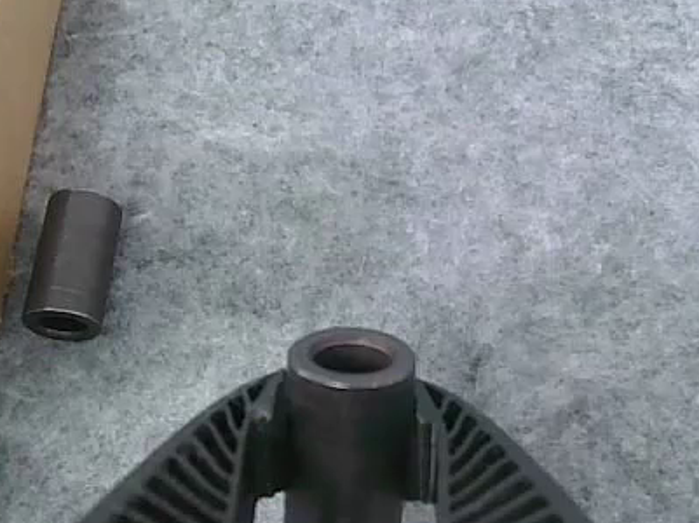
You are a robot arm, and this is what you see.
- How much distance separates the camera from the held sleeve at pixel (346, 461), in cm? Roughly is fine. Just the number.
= 12
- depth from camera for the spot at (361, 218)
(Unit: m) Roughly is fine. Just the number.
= 0.24
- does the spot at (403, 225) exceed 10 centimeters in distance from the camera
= yes
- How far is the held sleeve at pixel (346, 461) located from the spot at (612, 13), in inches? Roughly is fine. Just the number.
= 9
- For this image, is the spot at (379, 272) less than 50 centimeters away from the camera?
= yes
